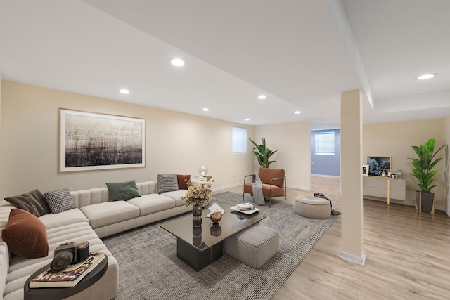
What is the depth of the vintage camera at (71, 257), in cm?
126.1
